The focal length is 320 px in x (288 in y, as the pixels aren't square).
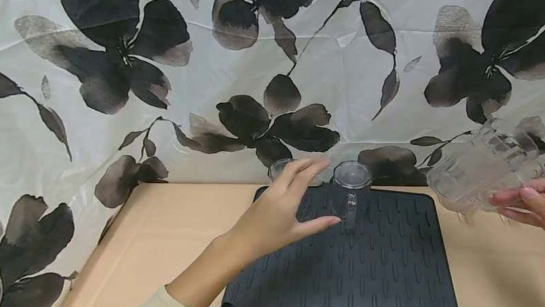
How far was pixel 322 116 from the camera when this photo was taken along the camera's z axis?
58.7 centimetres

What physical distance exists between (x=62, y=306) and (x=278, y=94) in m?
0.558

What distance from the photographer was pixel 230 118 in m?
0.606

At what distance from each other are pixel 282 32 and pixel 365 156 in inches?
13.18

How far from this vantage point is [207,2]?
18.86 inches

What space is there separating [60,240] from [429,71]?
655mm

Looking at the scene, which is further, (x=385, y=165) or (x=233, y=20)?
(x=385, y=165)

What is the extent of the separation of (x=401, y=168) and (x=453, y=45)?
0.317 metres

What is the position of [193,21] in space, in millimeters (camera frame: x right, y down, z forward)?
(-117, -223, 512)

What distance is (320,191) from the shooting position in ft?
2.332

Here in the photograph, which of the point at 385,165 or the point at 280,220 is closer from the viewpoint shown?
the point at 280,220

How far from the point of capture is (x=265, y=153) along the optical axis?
27.43 inches

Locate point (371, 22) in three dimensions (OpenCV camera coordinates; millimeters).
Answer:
(144, -213, 449)

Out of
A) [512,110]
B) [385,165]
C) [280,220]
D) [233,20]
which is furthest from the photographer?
[385,165]

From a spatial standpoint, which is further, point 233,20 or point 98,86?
point 98,86

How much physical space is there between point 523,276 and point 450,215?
0.174 meters

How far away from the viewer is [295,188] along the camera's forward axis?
384 millimetres

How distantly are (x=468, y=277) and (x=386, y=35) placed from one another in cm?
48.8

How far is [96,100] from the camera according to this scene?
57.3 centimetres

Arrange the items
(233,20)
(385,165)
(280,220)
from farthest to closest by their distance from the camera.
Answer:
(385,165) → (233,20) → (280,220)

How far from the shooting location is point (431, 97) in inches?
20.18

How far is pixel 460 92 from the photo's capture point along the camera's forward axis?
1.645 ft

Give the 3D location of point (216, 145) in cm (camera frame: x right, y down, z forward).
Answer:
(-11.1, -1.7, 67.7)
